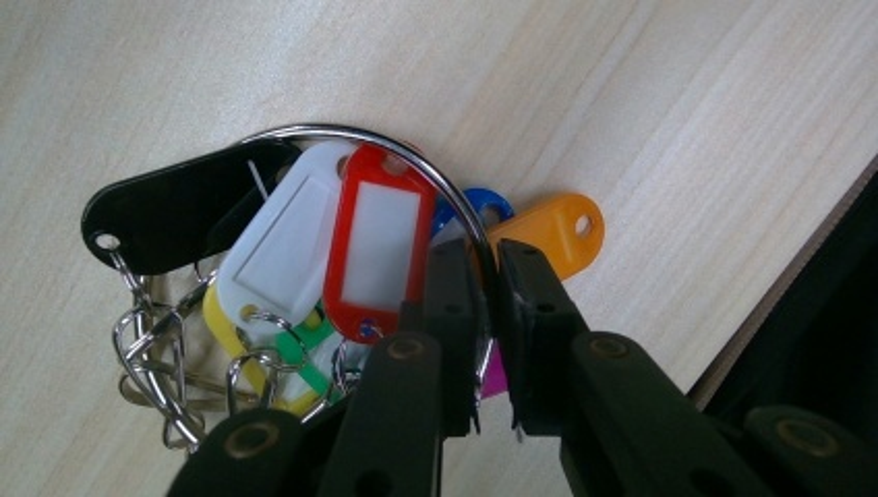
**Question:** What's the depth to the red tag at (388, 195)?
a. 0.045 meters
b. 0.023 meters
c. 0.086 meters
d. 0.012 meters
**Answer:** c

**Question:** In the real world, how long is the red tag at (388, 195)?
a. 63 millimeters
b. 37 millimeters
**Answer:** b

